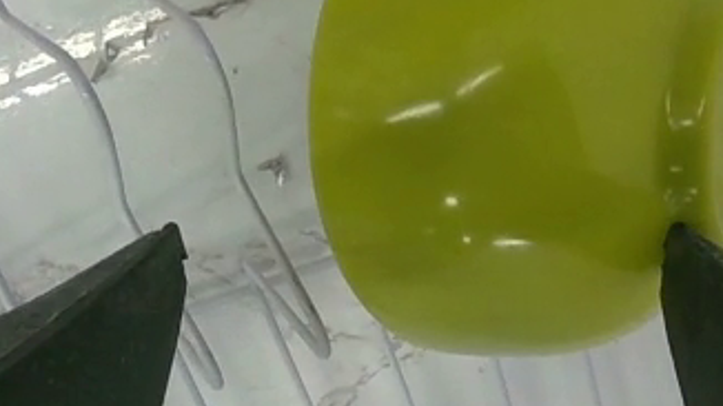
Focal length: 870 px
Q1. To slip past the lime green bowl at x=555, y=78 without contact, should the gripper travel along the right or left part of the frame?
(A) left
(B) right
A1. A

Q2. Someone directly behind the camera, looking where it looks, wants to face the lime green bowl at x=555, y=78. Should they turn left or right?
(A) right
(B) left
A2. A

